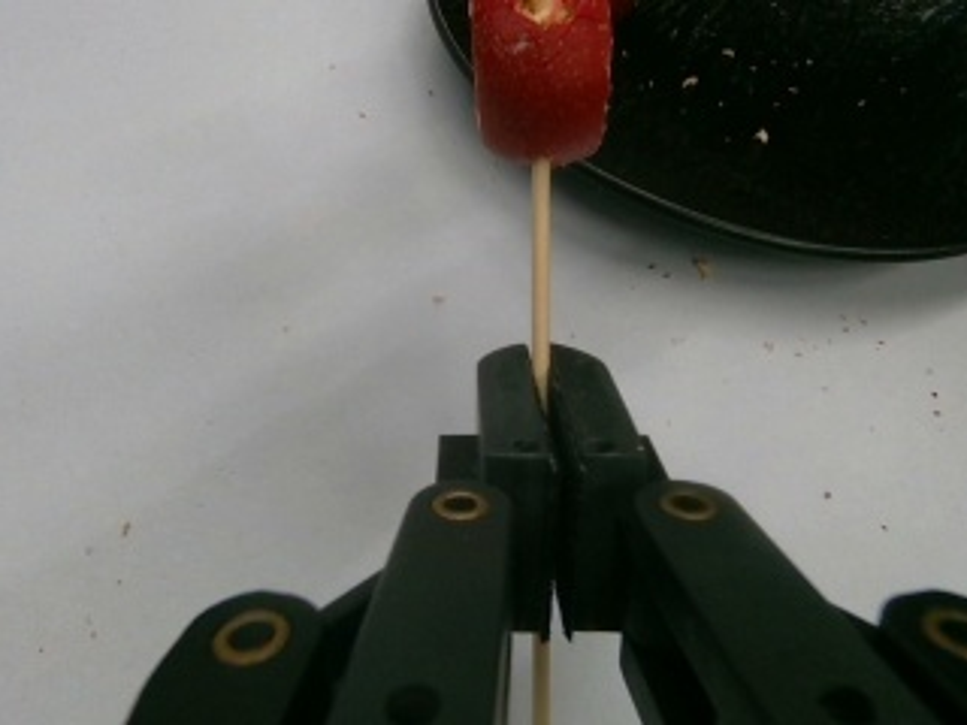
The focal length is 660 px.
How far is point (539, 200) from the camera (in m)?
0.093
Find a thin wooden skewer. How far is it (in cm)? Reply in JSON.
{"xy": [542, 170], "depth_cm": 9.3}
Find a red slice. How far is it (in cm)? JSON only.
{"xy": [542, 49], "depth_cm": 8.4}
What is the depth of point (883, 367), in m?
0.165
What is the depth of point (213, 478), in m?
0.137
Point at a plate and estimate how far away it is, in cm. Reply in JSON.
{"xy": [874, 128], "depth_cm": 19.6}
